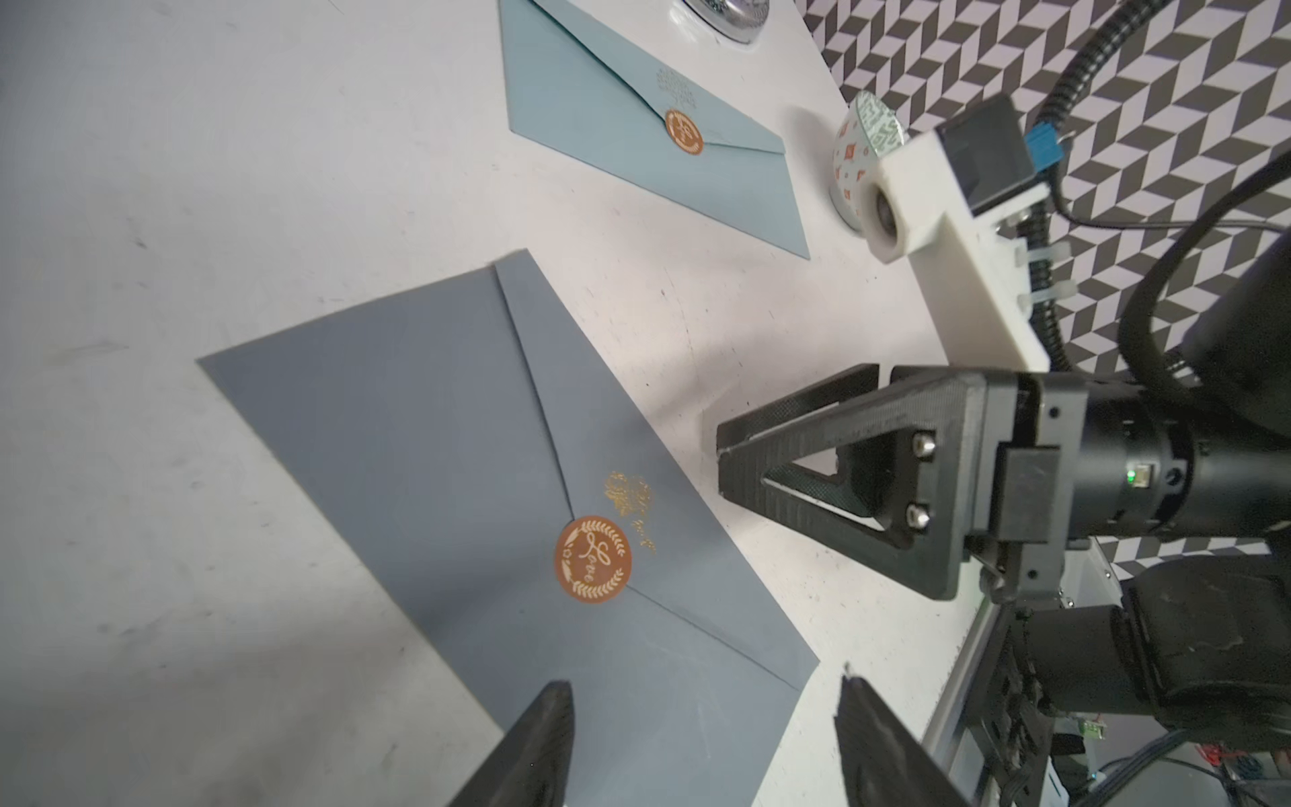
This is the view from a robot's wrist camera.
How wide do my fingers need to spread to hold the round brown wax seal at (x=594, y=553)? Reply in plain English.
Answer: Close to 0.030 metres.
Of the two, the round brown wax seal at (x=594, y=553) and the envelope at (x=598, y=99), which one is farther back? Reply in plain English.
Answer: I'd go with the envelope.
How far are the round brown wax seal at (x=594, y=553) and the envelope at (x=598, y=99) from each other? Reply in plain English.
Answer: My estimate is 0.242 metres.
